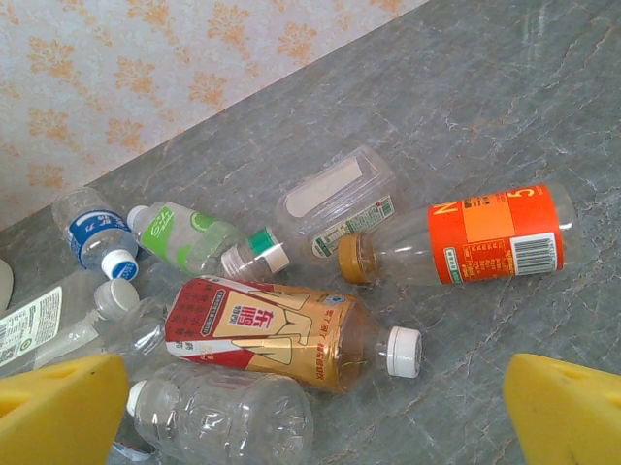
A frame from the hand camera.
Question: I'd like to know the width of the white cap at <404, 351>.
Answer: 2.1 cm

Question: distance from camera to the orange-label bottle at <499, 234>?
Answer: 23.7 cm

